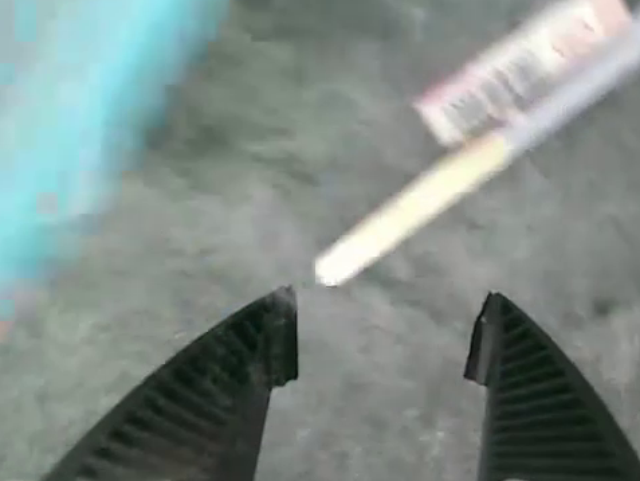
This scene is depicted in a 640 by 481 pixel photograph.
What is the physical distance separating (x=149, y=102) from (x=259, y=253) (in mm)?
59

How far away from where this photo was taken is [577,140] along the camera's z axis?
185mm

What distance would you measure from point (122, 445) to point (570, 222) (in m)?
0.158

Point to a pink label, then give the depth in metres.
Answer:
(518,67), 0.165 metres

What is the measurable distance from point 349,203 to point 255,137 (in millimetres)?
37

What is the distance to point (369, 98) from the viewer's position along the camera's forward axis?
18.2cm

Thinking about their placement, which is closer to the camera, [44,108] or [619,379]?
[44,108]

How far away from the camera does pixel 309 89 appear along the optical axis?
18.2 cm

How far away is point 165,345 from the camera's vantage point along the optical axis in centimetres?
22.1

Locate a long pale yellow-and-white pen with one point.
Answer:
(518, 126)

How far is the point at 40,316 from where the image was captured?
21.8cm

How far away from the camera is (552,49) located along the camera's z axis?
163 mm

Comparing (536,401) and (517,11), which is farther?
(517,11)

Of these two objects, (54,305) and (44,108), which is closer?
(44,108)

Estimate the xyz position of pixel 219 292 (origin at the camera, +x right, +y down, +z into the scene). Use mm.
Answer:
(-35, 18, 211)

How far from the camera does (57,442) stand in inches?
9.50

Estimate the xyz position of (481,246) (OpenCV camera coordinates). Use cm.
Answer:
(5.4, 0.2, 20.0)

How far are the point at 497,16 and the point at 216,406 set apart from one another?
135 mm

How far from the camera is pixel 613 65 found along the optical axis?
0.556 feet
